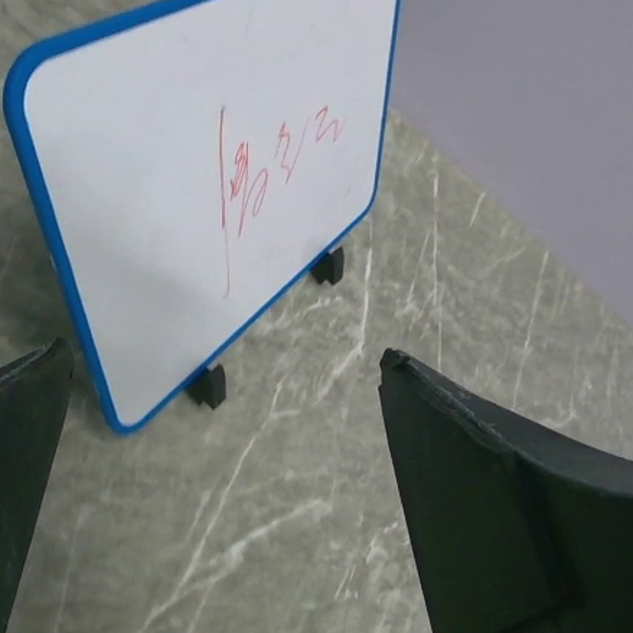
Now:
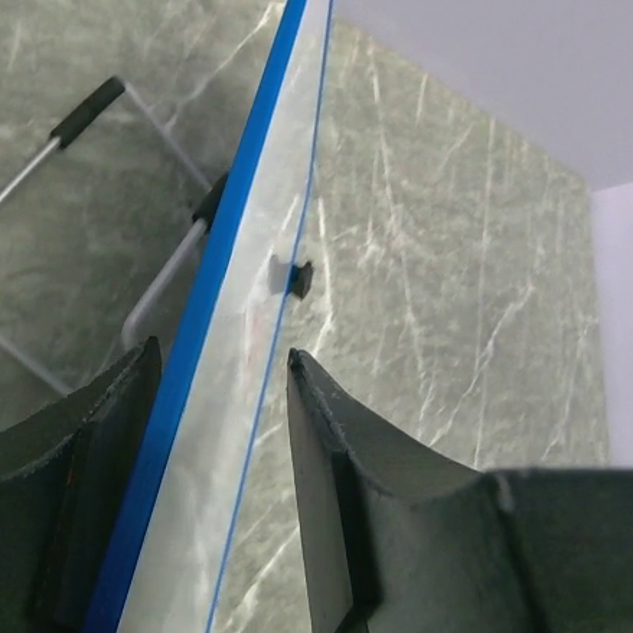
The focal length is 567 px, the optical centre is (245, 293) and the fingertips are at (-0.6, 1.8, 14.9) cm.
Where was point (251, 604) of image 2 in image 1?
[236, 558]
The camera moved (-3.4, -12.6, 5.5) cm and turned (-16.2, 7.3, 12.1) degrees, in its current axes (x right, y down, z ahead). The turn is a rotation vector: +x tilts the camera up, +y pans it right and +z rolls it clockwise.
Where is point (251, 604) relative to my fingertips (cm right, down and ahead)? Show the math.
Same point in image 1: (236, 558)
Lens distortion: small
With the camera's turn undone = (236, 558) rotated by (16.2, -7.3, -12.1) degrees = (203, 387)
Disparity in y = 387 - 604 = -217 px
Pixels from centre = 387 - 293 = 94 px
Depth = (focal length * move down - pixels from centre * move ahead) / disparity = (567 * (-12.6) - 94 * 5.5) / (-217) = (-7144.2 - 517) / (-217) = -7661.2 / (-217) = 35.3 cm
Right of the camera: about 0.4 cm
Down from the camera: about 19.6 cm
Offset = (right, down, depth) - fingertips = (0.4, 19.6, 35.3) - (-0.6, 1.8, 14.9) = (1.0, 17.8, 20.4) cm
Would closing now pinch that exact spot? no
